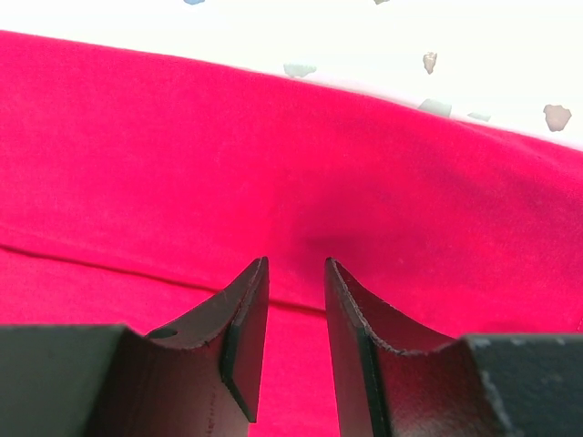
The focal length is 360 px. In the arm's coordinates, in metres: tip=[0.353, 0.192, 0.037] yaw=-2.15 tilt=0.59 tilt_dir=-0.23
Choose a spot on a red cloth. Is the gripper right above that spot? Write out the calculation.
Red cloth: pixel (160, 168)
Spot straight below the gripper: (306, 247)
Offset right in the picture ≈ -0.070 m
Offset up in the picture ≈ 0.036 m
Picture right, in the arm's axes = (cos(yaw), sin(yaw)) = (cos(-2.15), sin(-2.15)) = (-0.547, -0.837)
Picture up, in the arm's axes = (-sin(yaw), cos(yaw)) = (0.837, -0.547)
Move = offset right * picture right + offset up * picture up = -0.070 * (-0.547, -0.837) + 0.036 * (0.837, -0.547) = (0.068, 0.039) m
New position = tip + move = (0.353, 0.192) + (0.068, 0.039) = (0.421, 0.231) m
Length of the move = sqrt(0.068^2 + 0.039^2) = 0.078 m
Lined up (within 0.02 m)? 0.078 >= 0.02, so no
